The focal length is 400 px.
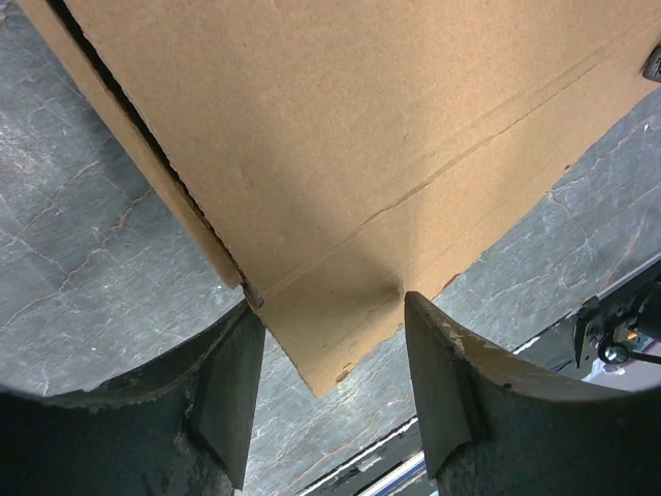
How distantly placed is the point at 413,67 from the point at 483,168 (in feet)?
0.172

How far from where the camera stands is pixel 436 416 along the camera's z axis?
0.099m

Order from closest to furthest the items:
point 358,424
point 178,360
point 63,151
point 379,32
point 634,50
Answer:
1. point 178,360
2. point 379,32
3. point 63,151
4. point 634,50
5. point 358,424

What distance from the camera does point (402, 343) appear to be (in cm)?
26.8

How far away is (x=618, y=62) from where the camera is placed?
0.168m

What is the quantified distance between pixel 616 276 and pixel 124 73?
0.435 m

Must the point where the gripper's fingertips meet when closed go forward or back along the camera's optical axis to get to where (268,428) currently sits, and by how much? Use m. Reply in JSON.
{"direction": "forward", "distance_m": 0.091}

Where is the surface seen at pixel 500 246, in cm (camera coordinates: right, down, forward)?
(11.2, -0.1, 27.5)

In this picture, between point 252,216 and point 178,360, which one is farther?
point 252,216

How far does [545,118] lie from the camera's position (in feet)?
0.521

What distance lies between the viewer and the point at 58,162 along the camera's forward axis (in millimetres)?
138

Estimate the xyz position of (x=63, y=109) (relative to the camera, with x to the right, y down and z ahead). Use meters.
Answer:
(-0.091, -0.046, 0.133)

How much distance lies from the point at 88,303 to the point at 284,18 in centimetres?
13.5

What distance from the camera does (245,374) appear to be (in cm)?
11.3

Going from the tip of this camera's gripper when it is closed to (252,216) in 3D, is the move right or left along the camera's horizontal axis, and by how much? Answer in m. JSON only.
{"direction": "left", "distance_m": 0.022}

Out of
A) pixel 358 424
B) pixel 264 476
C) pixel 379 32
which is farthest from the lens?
pixel 358 424

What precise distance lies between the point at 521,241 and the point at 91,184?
26.1 cm

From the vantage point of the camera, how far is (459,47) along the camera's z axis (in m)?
0.122

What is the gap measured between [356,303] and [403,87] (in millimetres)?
75

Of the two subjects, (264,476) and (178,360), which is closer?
(178,360)

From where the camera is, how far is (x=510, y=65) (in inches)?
5.32

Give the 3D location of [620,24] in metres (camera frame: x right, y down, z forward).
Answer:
(0.111, -0.087, 0.156)

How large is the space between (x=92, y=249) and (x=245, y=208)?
82 millimetres

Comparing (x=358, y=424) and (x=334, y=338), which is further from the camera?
(x=358, y=424)

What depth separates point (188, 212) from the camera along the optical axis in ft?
0.353

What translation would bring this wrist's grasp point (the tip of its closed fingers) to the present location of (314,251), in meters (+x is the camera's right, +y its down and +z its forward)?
(-0.005, -0.018, -0.022)

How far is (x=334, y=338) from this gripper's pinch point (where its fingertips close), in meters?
0.016
